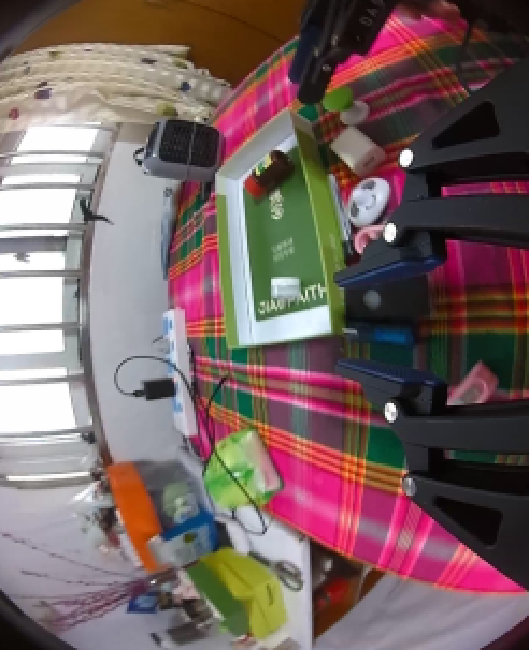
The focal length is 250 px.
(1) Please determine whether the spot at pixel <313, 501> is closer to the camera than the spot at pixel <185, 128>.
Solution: yep
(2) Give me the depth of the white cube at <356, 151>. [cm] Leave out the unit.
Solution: 15.9
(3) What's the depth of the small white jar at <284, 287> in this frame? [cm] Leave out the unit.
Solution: 22.5
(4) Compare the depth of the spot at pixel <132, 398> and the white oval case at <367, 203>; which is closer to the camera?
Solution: white oval case at <367, 203>
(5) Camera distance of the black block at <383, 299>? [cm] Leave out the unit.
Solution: 15.6
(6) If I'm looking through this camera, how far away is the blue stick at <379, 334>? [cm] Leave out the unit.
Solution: 16.0
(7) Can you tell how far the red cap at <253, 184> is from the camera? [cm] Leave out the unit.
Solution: 25.1
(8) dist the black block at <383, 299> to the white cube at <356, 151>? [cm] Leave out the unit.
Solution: 12.2
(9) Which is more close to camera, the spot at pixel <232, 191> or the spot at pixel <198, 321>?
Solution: spot at pixel <232, 191>
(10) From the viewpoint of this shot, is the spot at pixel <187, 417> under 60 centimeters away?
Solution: yep
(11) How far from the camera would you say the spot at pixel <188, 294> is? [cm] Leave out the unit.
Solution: 46.3
